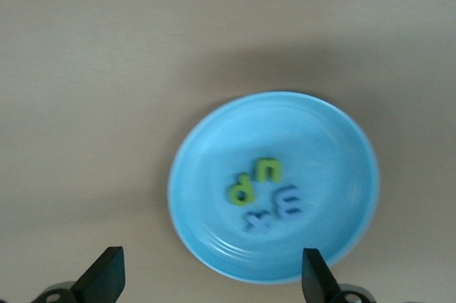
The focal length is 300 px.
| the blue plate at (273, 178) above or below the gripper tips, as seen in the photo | Above. |
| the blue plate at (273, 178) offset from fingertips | Right 5.1 cm / up 2.3 cm / forward 13.9 cm. |
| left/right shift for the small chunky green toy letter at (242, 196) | Right 2.1 cm. |
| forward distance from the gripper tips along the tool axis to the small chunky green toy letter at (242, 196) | 14.6 cm. |
